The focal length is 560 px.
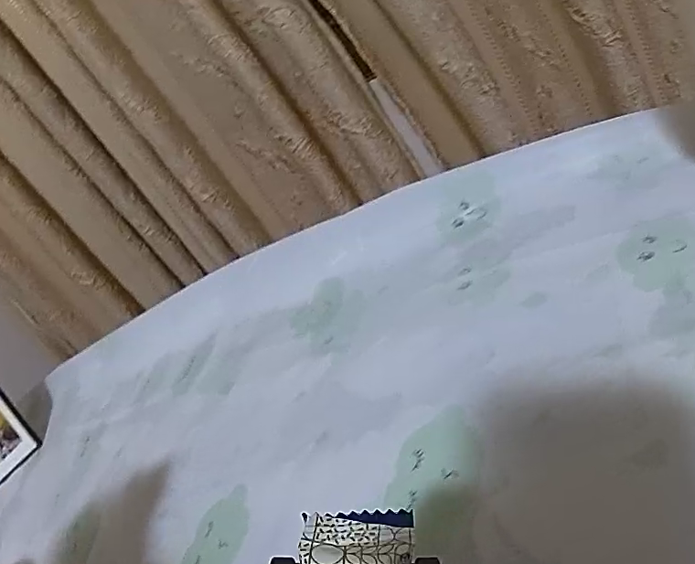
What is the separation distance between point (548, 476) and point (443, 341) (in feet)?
0.359

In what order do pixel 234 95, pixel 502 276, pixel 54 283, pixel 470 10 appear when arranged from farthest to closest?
pixel 54 283
pixel 234 95
pixel 470 10
pixel 502 276

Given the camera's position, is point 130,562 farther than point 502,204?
No

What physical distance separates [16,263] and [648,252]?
131.2 cm

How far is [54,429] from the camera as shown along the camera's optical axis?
55.4 cm

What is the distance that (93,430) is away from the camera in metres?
0.474

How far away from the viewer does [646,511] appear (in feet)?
0.492

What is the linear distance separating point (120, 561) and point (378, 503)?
0.180 meters

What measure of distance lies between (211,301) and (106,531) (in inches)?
8.71

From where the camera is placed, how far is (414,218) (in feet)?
1.307

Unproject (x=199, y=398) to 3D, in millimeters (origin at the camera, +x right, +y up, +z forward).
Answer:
(-107, -81, 389)

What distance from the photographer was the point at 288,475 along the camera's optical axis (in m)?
0.265

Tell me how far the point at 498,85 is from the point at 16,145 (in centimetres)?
84.1

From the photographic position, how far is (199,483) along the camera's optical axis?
304mm

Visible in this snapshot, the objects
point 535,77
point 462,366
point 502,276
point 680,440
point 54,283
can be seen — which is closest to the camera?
point 680,440

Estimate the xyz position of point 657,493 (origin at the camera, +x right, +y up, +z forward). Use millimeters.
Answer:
(102, -63, 153)

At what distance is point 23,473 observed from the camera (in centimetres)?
51.7

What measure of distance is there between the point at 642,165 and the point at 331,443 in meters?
0.255

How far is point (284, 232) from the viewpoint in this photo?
0.991 metres

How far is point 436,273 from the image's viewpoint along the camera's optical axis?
34.1 centimetres

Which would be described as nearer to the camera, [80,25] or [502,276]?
[502,276]

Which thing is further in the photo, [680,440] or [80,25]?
[80,25]

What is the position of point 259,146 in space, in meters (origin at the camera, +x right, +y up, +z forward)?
(-0.147, 0.236, 0.937)
